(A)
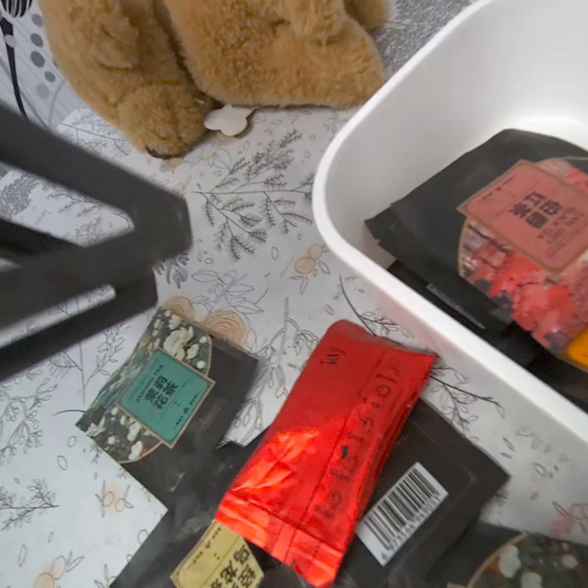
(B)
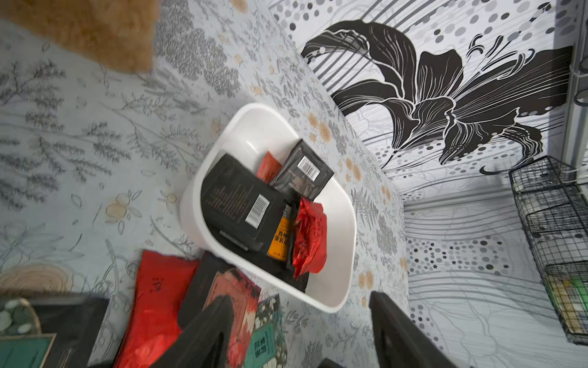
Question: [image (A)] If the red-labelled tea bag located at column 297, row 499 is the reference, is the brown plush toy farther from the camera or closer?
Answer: Farther.

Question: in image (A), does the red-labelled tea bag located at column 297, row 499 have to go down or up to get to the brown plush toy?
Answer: Up.

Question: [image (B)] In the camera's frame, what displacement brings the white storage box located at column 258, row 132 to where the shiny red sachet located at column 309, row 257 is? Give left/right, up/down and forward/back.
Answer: 2.5 inches to the right; 5.6 inches down; 0.6 inches back.

